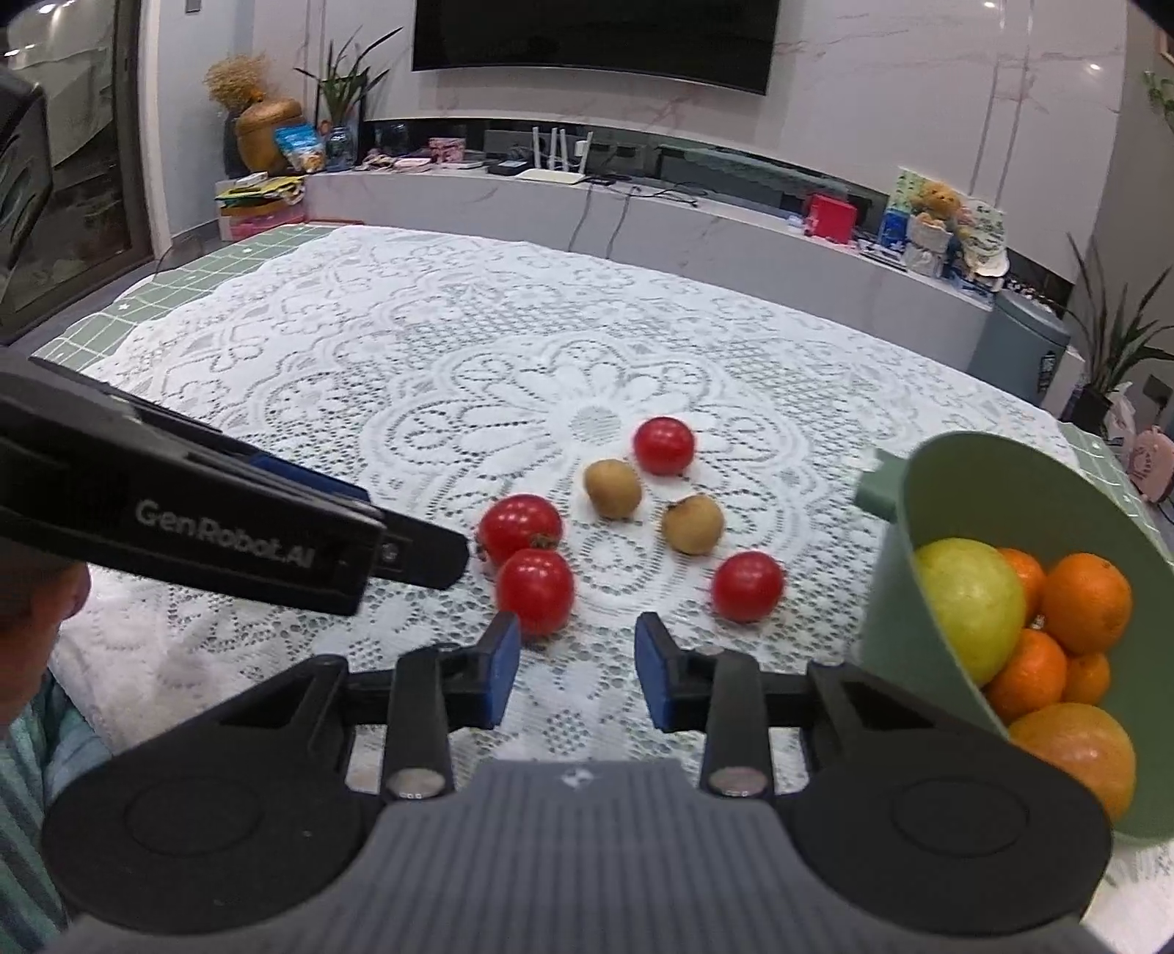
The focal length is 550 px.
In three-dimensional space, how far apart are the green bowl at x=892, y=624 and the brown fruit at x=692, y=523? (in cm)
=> Around 10.3 centimeters.
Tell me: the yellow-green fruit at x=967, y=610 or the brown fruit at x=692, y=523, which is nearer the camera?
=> The yellow-green fruit is closer to the camera.
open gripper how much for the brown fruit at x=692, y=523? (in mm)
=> About 27 millimeters across.
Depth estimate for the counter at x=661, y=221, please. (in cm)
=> 143.0 centimeters from the camera.
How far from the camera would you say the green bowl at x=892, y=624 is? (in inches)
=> Around 5.7 inches.
